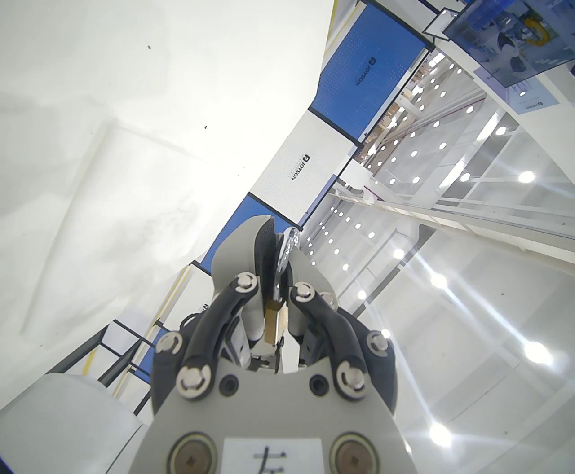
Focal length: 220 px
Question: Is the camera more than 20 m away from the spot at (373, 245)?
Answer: No.

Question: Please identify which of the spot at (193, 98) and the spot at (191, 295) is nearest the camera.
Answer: The spot at (193, 98).

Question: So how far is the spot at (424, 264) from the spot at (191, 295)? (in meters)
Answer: 6.24 m.

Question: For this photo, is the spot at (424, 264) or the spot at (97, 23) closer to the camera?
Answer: The spot at (97, 23).

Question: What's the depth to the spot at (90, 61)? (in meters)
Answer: 0.09 m.

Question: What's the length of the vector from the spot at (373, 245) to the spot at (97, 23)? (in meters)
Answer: 8.88 m.

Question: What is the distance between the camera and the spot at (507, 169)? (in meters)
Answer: 4.25 m.

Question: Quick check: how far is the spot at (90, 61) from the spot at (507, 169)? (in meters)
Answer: 6.64 m.

